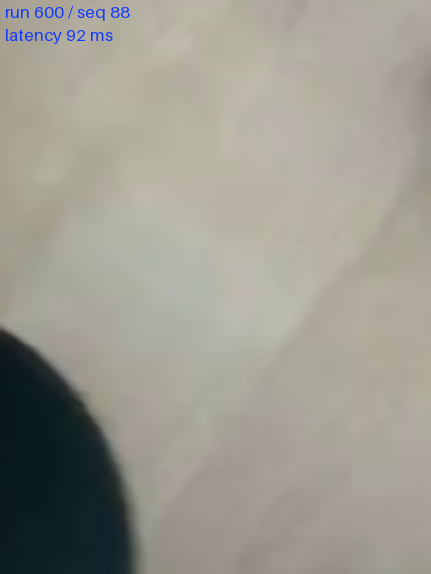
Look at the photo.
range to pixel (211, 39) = 183 mm.
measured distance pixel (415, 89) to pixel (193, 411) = 73 mm.
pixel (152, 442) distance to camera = 174 mm.
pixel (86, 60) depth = 178 mm.
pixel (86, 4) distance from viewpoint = 179 mm.
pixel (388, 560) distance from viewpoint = 181 mm.
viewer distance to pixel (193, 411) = 176 mm.
